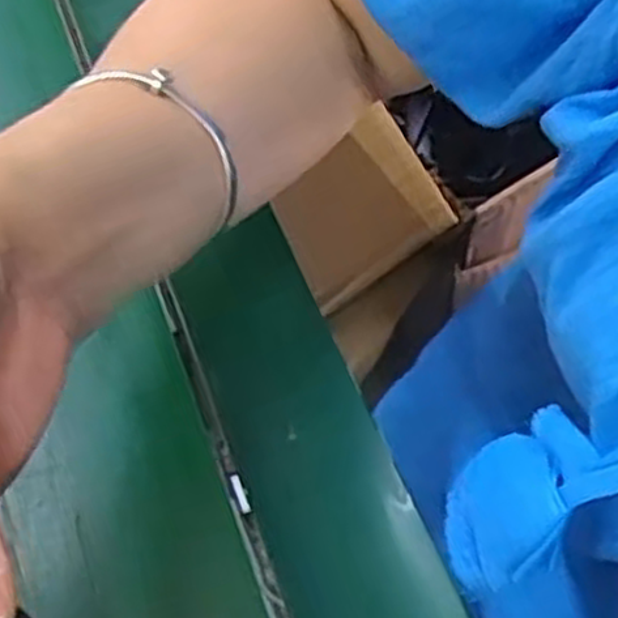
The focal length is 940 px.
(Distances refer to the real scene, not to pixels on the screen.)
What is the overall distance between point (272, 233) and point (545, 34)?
0.130 meters

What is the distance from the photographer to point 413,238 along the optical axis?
49.7cm

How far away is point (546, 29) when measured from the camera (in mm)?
237

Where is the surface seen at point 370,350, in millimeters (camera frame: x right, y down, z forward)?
(37, 25, 586)

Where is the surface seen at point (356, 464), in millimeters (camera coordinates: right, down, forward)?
(15, 50, 314)

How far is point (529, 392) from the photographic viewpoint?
0.372 metres

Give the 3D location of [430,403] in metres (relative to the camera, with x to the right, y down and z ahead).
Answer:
(0.057, 0.044, 0.460)

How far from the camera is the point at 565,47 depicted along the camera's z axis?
23.6 centimetres

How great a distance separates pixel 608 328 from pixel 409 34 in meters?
0.099

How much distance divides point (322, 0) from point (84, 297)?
0.485ft

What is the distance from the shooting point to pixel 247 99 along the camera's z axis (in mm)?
285

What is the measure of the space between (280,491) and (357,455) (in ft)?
0.097

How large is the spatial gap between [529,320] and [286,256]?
10.3cm

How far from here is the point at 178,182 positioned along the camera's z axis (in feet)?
0.826

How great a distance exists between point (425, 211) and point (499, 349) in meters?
0.111

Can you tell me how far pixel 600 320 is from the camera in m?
0.239

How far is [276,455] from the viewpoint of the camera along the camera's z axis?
31.0cm

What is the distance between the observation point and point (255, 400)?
0.317 meters

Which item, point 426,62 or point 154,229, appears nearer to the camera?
point 154,229
